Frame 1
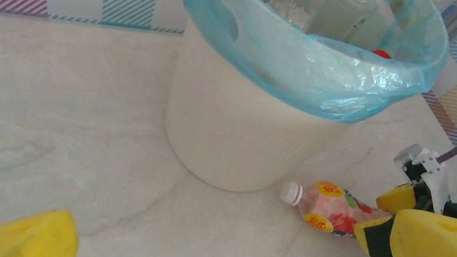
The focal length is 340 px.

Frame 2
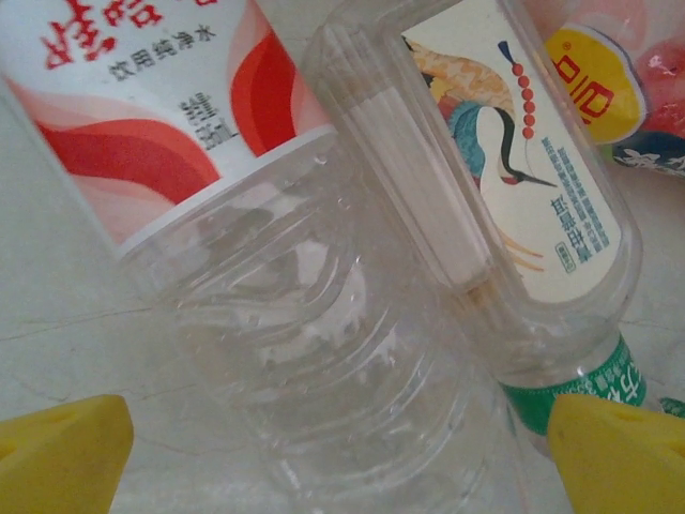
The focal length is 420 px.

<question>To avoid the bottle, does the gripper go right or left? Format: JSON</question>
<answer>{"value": "left"}</answer>
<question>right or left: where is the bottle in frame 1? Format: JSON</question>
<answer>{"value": "right"}</answer>
